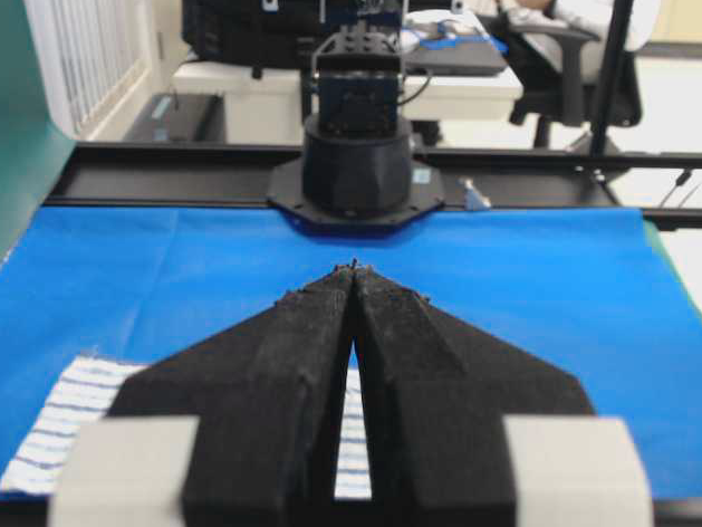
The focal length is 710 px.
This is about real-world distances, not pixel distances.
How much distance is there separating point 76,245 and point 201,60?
0.921 m

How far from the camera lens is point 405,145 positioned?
77.9 centimetres

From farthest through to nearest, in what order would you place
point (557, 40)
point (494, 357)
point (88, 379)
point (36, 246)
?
point (557, 40) > point (36, 246) > point (88, 379) > point (494, 357)

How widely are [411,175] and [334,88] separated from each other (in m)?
0.143

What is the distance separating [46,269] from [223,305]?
0.194m

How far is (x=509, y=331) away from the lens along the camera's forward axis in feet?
2.054

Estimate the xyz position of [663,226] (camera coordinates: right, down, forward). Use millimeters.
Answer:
(349, -42, 799)

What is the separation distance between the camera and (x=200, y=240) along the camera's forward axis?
753mm

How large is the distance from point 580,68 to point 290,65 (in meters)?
0.781

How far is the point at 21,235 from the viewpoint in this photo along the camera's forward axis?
76.0cm

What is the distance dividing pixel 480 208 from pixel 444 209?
4.0cm

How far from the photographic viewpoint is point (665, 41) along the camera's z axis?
3.980m

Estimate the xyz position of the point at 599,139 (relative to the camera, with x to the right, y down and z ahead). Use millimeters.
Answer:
(327, -164, 939)

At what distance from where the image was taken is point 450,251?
73.9 cm

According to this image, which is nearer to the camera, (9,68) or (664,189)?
(9,68)

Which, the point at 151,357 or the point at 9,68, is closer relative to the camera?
the point at 151,357

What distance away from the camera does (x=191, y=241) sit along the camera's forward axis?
2.463 feet

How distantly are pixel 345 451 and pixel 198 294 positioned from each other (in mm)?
246

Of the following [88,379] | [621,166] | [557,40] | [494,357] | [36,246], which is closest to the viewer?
[494,357]

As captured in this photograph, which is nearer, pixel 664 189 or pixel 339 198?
pixel 339 198

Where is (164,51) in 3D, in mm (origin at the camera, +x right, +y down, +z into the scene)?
(-809, -919, 3060)

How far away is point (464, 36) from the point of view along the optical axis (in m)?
1.532

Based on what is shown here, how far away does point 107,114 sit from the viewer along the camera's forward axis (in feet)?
7.487
